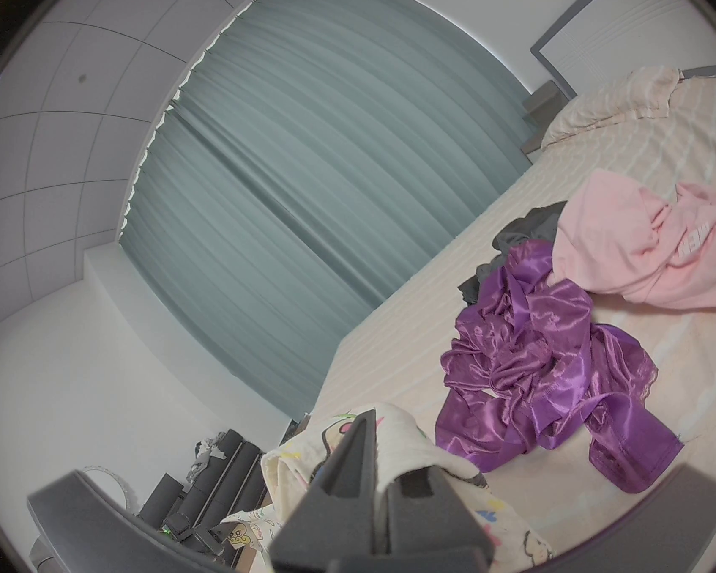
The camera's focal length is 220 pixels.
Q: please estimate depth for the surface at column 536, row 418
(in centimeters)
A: Around 14.9 centimeters.
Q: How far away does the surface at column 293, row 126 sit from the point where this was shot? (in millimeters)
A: It's about 1188 millimeters away.
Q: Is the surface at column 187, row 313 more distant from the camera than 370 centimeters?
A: no
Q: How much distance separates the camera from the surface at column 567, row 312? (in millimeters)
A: Maybe 183 millimeters.
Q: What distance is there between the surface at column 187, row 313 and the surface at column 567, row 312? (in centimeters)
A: Straight line: 246.9 centimeters.
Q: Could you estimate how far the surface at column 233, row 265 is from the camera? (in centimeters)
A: I'd say 155.6 centimeters.
